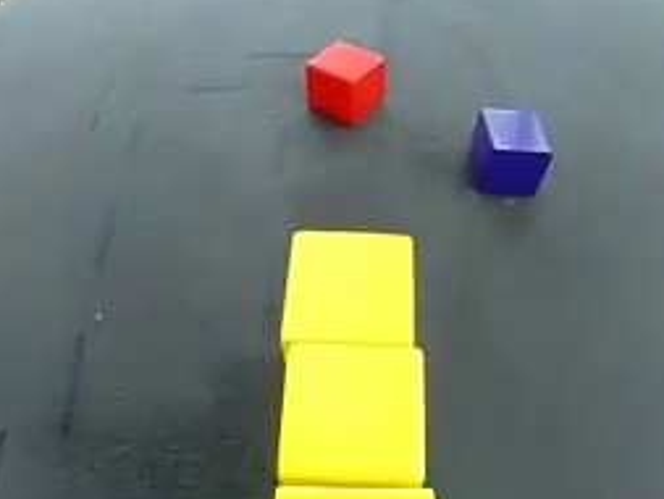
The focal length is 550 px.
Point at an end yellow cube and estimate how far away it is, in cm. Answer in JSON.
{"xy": [352, 279], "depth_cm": 13.1}
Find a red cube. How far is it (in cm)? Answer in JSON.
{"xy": [345, 77], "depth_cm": 25.8}
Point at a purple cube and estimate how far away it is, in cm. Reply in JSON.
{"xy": [510, 143], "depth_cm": 23.8}
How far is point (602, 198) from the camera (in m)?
0.265
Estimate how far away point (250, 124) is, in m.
0.284
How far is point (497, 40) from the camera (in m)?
0.331
